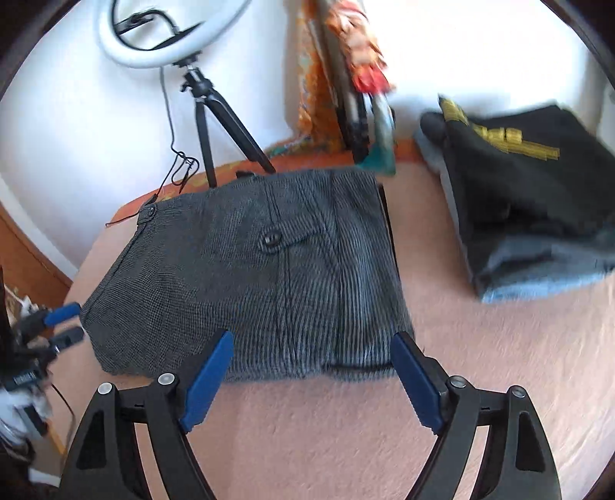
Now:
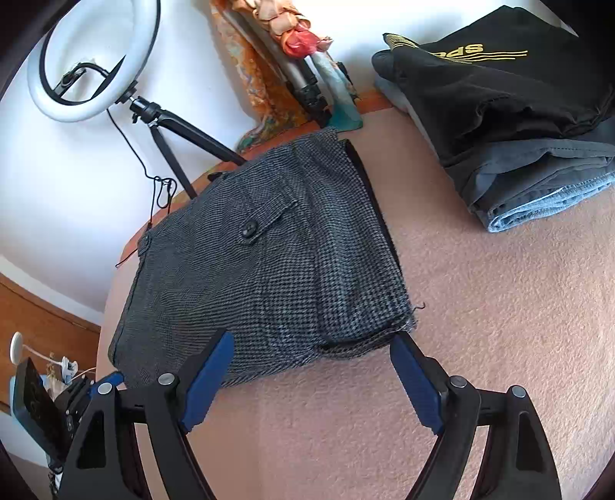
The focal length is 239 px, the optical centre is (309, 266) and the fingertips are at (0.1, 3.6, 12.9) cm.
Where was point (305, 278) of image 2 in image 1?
[329, 304]
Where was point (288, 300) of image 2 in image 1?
[310, 319]
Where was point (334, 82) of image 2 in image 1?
[383, 125]
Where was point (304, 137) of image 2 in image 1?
[344, 169]
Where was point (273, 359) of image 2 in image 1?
[280, 368]
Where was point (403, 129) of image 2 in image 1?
[428, 187]
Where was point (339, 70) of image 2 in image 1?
[391, 115]
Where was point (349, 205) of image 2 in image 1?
[373, 247]
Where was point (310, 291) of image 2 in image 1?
[333, 316]
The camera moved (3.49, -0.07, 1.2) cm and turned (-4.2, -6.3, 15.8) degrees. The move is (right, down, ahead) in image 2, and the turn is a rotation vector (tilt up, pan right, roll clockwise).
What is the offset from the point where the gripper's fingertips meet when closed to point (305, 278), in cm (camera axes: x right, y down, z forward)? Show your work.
In image 1: (329, 304)
Lens distortion: small
Corrected for the turn = (329, 304) rotated by (4.2, 6.3, -15.8) degrees = (363, 276)
Parallax in x = 363 - 305 = 58 px
Pixels from centre = 363 - 309 = 54 px
Depth = (focal length * move right - pixels from centre * move ahead) / parallax = (239 * 3.49 - 54 * 1.2) / 58 = (834.11 - 64.8) / 58 = 769.31 / 58 = 13.3 cm
Right of the camera = (x - centre x) * depth / focal length = (305 - 309) * 13.3 / 239 = -0.2 cm
Down from the camera = (y - centre y) * depth / focal length = (278 - 266) * 13.3 / 239 = 0.7 cm
Offset = (right, down, depth) - fingertips = (-0.2, 0.7, 13.3) - (0.1, 3.6, 12.9) = (-0.3, -2.9, 0.4) cm
Would closing now pinch that exact spot? no
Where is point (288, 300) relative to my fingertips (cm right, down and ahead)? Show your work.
In image 1: (310, 319)
Lens distortion: small
Corrected for the turn = (310, 319) rotated by (4.2, 6.3, -15.8) degrees = (348, 296)
Parallax in x = 348 - 288 = 60 px
Pixels from centre = 348 - 309 = 39 px
Depth = (focal length * move right - pixels from centre * move ahead) / parallax = (239 * 3.49 - 39 * 1.2) / 60 = (834.11 - 46.8) / 60 = 787.31 / 60 = 13.1 cm
Right of the camera = (x - centre x) * depth / focal length = (288 - 309) * 13.1 / 239 = -1.2 cm
Down from the camera = (y - centre y) * depth / focal length = (300 - 266) * 13.1 / 239 = 1.9 cm
Offset = (right, down, depth) - fingertips = (-1.2, 1.9, 13.1) - (0.1, 3.6, 12.9) = (-1.3, -1.7, 0.2) cm
Would closing now pinch that exact spot? maybe
